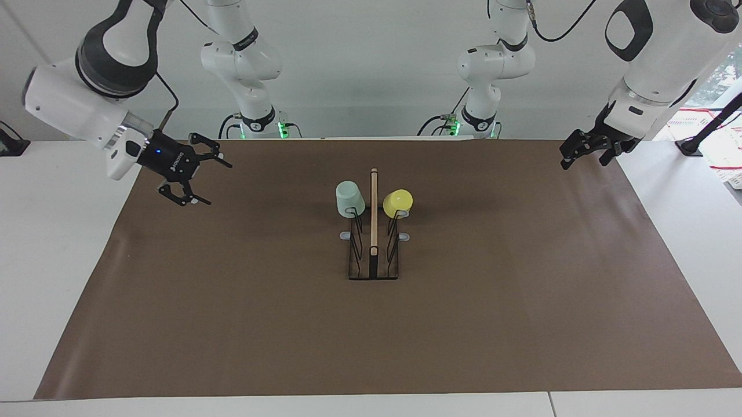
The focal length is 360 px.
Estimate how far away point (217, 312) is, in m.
0.884
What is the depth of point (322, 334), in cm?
85.9
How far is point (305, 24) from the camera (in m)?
1.523
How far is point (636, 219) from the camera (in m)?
1.075
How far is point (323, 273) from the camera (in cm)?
95.2
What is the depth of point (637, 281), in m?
0.958
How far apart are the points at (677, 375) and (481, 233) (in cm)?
54.1
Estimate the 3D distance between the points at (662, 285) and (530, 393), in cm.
50.4
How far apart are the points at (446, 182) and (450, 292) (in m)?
0.376
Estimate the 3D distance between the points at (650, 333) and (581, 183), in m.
0.475
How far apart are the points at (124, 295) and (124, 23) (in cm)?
65.8
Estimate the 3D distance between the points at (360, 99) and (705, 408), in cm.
167.3
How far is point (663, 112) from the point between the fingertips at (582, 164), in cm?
21.6
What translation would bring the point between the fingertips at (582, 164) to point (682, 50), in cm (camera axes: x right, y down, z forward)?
-2.0, -12.9, -27.2
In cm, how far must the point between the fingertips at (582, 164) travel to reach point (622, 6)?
31.1
